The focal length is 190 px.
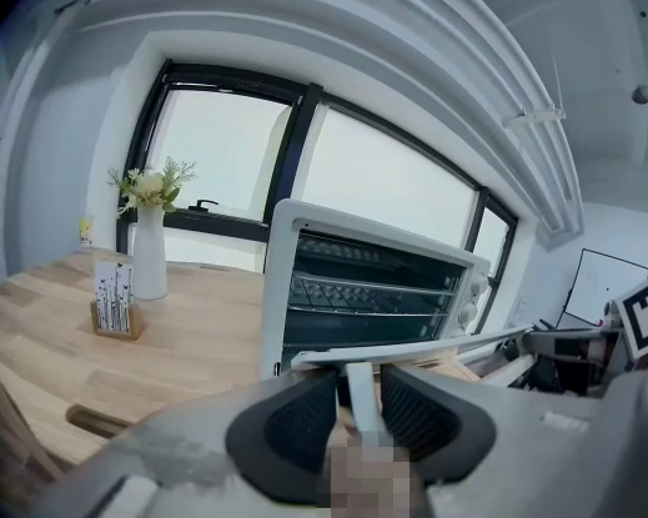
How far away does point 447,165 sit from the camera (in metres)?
1.230

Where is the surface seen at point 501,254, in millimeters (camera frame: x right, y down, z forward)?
(2127, -88, 1693)

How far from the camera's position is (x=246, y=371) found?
0.277m

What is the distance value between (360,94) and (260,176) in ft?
2.438

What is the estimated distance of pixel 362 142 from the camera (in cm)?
110.1

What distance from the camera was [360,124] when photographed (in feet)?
3.493

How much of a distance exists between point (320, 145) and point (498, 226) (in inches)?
80.92

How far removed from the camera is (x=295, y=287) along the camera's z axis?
23.6 cm

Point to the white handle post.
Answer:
[362,385]

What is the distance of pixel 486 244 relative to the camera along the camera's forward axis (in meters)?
1.564

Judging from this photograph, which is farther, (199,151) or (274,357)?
(199,151)

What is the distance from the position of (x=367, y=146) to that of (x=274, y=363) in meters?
1.289

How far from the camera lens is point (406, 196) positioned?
1256 mm

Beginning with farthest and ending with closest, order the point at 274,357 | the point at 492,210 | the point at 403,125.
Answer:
1. the point at 492,210
2. the point at 403,125
3. the point at 274,357

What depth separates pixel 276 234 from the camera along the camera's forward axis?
0.197 m

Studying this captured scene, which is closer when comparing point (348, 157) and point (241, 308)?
point (241, 308)

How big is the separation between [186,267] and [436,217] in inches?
64.86

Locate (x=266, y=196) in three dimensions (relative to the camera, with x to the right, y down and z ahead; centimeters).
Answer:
(-33.5, -35.9, 106.0)
